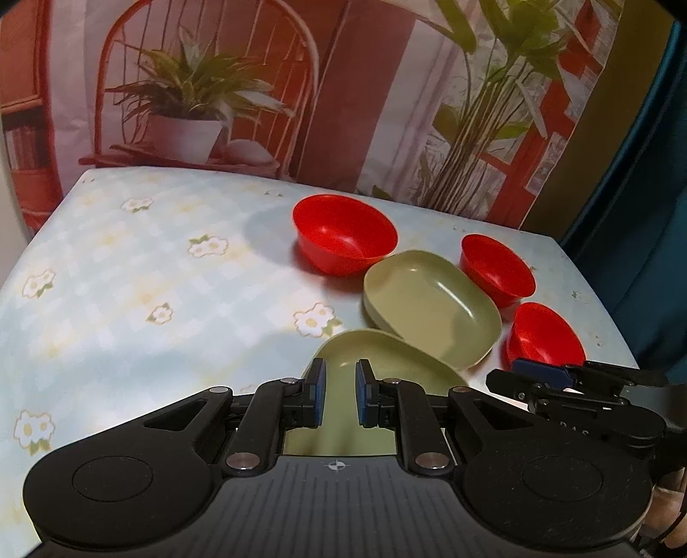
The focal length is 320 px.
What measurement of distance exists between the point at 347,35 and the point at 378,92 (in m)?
0.11

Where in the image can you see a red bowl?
(545,335)

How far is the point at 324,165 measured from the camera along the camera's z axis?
555 mm

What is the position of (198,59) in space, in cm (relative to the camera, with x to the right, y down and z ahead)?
(-22.2, -36.8, 37.9)

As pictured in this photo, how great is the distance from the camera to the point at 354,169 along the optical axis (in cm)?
56.1

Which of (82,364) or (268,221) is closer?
(82,364)

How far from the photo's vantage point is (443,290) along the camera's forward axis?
37.6cm

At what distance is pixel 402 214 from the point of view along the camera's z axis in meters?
0.50

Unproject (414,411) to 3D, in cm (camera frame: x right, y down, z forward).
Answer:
(2.1, 3.3, 8.2)

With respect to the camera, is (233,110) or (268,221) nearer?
(268,221)

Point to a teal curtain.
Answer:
(636, 215)

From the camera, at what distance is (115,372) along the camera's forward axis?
209 mm

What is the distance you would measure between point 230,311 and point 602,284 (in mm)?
729

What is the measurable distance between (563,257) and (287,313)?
631 mm

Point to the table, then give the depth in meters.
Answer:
(129, 279), 0.274 meters

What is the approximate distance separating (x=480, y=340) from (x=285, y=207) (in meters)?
0.30

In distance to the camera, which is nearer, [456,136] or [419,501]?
[419,501]

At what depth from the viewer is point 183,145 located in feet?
1.59

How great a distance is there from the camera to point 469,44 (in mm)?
379

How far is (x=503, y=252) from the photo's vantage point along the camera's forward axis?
412 millimetres
